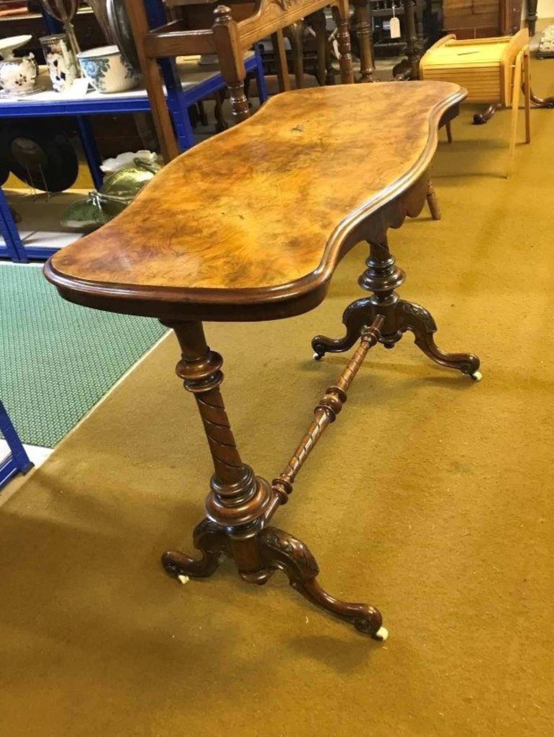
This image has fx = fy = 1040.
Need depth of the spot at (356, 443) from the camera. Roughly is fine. Seen from the camera, the spot at (356, 443) lies at a depth of 261 cm.
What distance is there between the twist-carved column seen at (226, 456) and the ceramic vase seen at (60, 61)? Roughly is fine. The distance from the twist-carved column seen at (226, 456) to the ceramic vase seen at (60, 61) is 204 cm.
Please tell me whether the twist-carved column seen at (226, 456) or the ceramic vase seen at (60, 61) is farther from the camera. Between the twist-carved column seen at (226, 456) and the ceramic vase seen at (60, 61), the greater distance from the camera belongs to the ceramic vase.
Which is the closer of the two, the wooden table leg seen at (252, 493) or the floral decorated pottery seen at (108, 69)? Measured from the camera, the closer of the wooden table leg seen at (252, 493) and the floral decorated pottery seen at (108, 69) is the wooden table leg.
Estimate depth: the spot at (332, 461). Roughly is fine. The z-distance from the camera to the spot at (332, 461) is 257 cm.
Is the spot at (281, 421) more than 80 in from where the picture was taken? Yes
